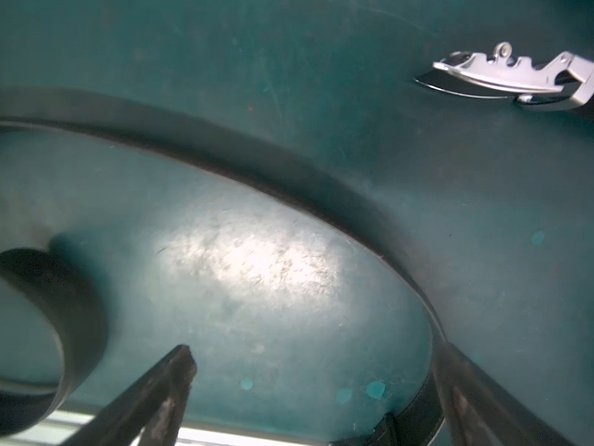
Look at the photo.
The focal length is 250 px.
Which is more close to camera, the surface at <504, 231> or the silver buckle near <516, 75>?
The silver buckle near <516, 75>

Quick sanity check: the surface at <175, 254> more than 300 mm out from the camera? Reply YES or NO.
NO

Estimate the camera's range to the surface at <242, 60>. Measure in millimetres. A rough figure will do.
About 163 mm

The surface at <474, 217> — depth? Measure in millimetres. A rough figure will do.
About 177 mm

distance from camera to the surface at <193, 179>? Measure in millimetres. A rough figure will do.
About 185 mm

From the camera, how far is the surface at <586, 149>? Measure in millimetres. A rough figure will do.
About 160 mm

